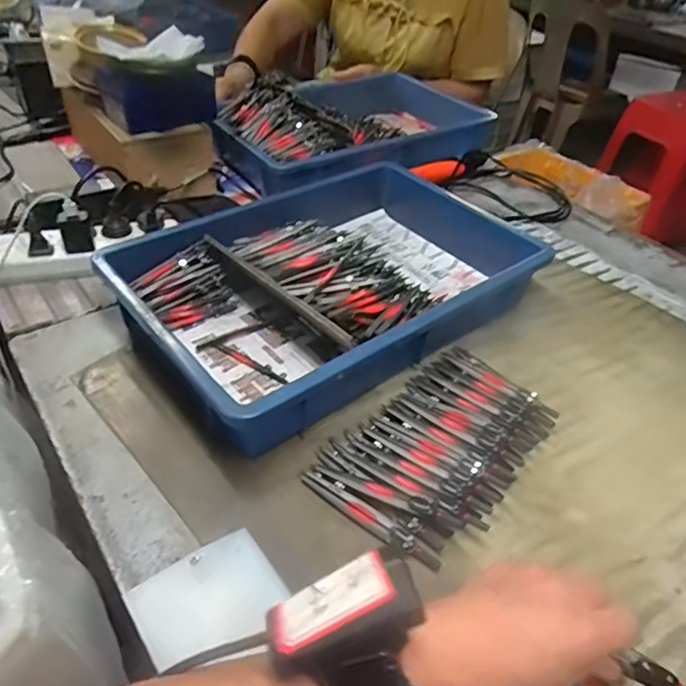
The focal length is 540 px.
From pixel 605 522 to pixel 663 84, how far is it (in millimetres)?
2513

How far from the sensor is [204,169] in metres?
0.795

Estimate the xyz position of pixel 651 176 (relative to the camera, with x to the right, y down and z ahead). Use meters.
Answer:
(1.056, -0.569, 1.865)

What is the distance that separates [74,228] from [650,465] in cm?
65.4

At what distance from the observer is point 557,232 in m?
0.806

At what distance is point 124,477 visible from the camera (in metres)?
0.449

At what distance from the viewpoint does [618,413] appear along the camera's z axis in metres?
0.538

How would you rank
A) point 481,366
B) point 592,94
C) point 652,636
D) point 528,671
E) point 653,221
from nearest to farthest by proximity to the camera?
point 528,671 < point 652,636 < point 481,366 < point 653,221 < point 592,94

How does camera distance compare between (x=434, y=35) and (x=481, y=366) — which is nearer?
(x=481, y=366)

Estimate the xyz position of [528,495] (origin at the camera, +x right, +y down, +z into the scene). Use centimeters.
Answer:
(15.8, 13.0, 46.4)

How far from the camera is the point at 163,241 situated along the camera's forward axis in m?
0.595

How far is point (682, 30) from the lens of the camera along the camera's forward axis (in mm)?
2236

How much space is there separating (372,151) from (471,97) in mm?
533

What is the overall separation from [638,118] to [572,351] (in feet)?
5.324

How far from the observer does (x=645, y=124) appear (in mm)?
1814

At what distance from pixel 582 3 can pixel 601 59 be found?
0.210 meters

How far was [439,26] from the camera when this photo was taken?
1111 mm

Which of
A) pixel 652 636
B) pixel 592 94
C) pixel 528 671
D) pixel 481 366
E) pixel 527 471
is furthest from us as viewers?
pixel 592 94

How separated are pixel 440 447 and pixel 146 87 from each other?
0.607 metres

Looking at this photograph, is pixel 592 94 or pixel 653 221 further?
pixel 592 94

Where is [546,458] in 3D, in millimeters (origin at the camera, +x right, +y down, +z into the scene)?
(185, 105, 496)

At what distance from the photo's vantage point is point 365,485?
445 mm

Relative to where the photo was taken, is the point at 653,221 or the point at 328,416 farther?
the point at 653,221
